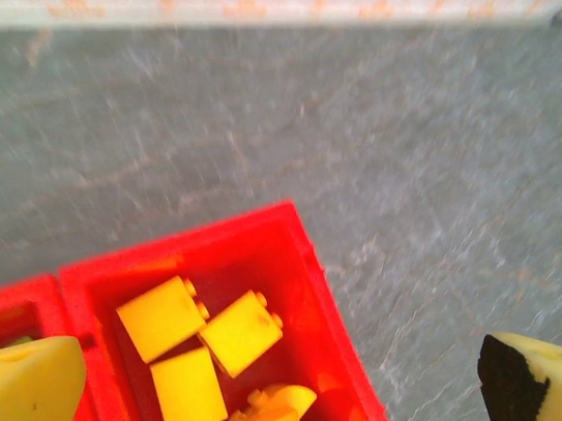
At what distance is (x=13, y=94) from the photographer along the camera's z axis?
27.5 cm

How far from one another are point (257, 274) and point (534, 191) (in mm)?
281

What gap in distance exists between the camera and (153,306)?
0.225 meters

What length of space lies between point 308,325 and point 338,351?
0.090 ft

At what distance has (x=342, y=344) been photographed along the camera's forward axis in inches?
8.07

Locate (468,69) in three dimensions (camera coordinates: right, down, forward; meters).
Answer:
(0.190, -0.143, 0.412)

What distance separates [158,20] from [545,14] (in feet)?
1.469

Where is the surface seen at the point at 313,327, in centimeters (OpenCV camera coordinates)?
(1.7, 6.4, 22.3)

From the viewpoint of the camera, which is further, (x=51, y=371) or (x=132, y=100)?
(x=132, y=100)

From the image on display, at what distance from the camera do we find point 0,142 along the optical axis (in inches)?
10.35

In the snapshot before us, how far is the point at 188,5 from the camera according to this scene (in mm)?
341

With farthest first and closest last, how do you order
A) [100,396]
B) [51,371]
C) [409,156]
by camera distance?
[409,156] > [100,396] > [51,371]

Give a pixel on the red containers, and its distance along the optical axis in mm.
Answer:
(335,318), 209 mm

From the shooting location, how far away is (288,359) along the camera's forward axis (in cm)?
26.8

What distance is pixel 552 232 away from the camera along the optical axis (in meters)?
0.374

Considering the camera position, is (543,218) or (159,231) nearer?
(159,231)

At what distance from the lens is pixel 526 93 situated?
1.394 feet

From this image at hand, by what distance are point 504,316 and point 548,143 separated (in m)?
0.193
